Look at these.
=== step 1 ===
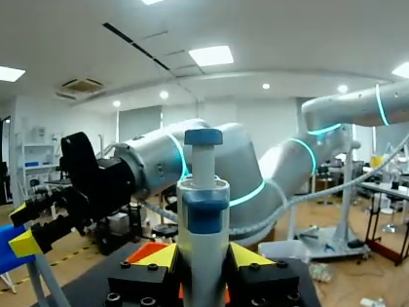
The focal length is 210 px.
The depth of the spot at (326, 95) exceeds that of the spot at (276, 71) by three feet.
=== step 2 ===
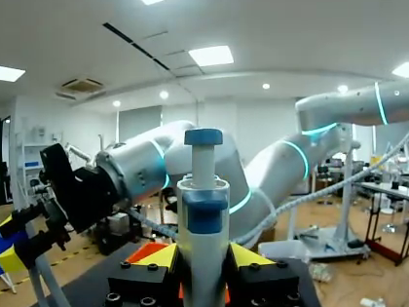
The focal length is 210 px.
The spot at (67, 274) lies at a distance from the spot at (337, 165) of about nineteen feet.
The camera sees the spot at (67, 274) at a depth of five feet.
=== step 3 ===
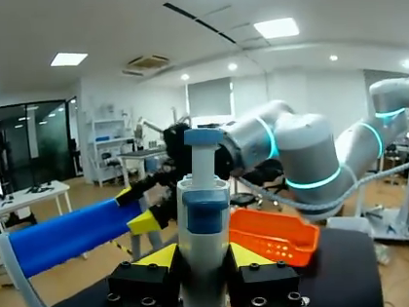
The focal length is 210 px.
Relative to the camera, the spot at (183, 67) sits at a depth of fifteen feet.
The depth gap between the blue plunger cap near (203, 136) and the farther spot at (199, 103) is twenty-one feet.
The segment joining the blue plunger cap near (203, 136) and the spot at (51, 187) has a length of seven feet.
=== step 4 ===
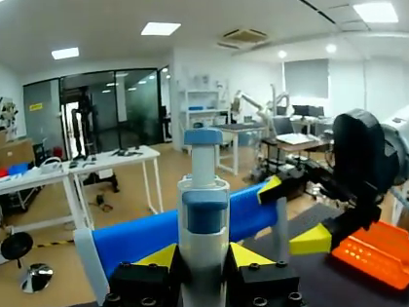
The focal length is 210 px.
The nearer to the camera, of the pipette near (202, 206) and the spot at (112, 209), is the pipette near (202, 206).
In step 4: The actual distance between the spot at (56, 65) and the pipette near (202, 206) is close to nineteen feet.
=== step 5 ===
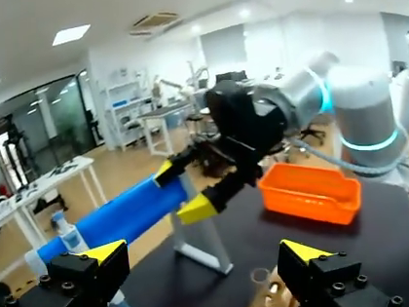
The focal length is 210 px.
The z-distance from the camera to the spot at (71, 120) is sixteen feet.
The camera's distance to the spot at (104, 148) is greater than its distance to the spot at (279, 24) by three feet.
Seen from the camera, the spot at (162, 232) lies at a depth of six feet.
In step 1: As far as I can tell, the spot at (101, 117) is nineteen feet from the camera.
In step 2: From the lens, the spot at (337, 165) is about fifteen feet away.
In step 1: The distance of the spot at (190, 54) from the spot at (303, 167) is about ten feet.
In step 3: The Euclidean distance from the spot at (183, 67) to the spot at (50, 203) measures thirteen feet.
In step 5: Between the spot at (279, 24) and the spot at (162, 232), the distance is seventeen feet.
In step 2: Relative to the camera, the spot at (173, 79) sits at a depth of thirteen feet.
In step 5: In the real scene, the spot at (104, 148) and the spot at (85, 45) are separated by nine feet, point to point.
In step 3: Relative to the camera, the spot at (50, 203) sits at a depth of ten feet.
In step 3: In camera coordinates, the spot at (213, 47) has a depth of twelve feet.
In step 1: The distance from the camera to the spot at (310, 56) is nine feet.
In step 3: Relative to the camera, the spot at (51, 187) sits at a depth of five feet.
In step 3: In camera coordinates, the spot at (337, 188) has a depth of one foot.
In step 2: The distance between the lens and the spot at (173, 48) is nine feet.
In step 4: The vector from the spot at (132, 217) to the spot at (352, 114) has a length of seven feet.
